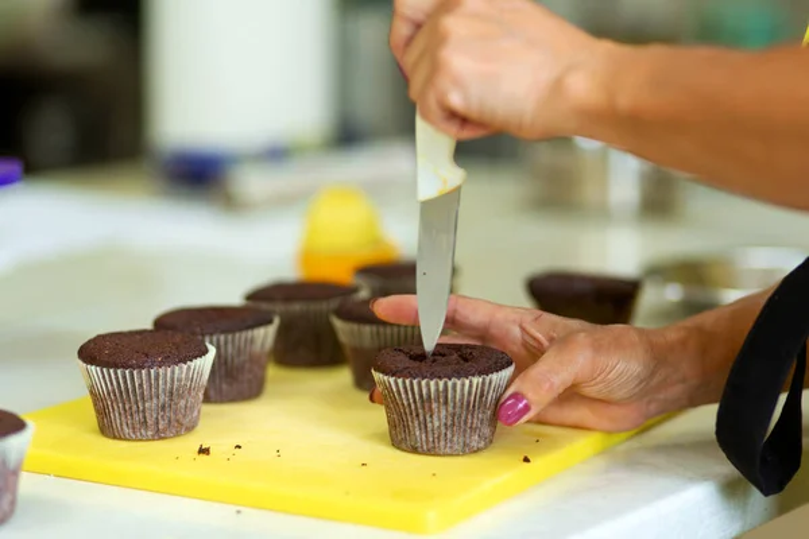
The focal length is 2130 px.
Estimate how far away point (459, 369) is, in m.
1.088
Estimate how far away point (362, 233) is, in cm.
151.4
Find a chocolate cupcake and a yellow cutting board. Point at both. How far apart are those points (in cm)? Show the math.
Chocolate cupcake: pixel (442, 396), depth ≈ 108.5 cm
Yellow cutting board: pixel (310, 458), depth ≈ 107.7 cm
Difference across the image ≈ 7.4 cm
Depth difference = 108.5 − 107.7 = 0.8 cm
Straight-line distance = √(difference across the image² + depth difference²) = √(7.4² + 0.8²) = 7.4 cm
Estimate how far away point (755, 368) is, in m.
1.076
